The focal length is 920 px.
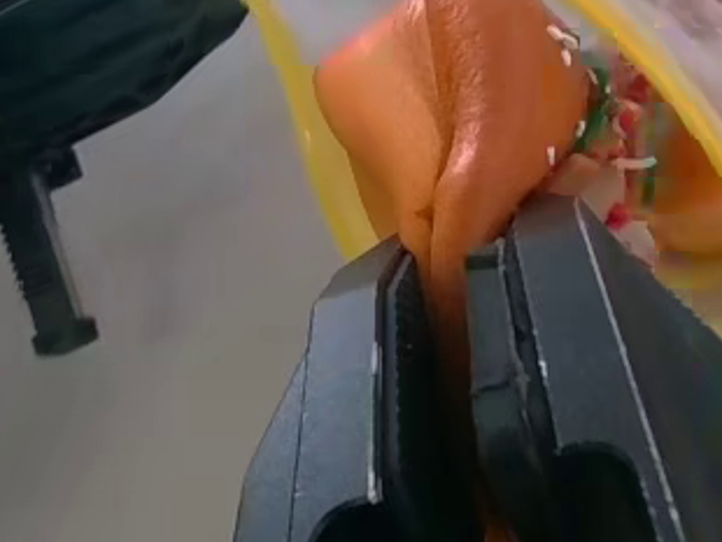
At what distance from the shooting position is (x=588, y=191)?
0.100 meters

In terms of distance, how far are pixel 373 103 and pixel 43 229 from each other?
14.7cm

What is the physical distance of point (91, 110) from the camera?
220mm

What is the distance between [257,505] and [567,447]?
0.022 meters

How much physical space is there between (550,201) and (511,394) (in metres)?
0.026

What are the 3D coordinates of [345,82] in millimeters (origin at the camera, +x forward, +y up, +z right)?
(101, 21, -2)

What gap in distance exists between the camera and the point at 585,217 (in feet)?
0.266

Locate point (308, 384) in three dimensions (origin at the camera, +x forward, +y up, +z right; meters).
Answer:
(0.073, -0.009, -0.004)

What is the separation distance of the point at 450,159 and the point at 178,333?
165 mm

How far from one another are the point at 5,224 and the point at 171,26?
6.3cm

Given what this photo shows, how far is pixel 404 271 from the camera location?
0.084 m

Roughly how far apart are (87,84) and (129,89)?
0.010 meters

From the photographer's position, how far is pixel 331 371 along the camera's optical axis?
0.240ft

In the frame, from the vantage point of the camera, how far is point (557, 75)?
95 millimetres

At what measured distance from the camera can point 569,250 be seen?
76 mm

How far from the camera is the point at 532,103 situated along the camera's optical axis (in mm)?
92

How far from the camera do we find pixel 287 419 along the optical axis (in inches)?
2.81

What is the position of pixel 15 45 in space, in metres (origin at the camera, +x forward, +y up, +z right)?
(0.204, 0.051, -0.078)
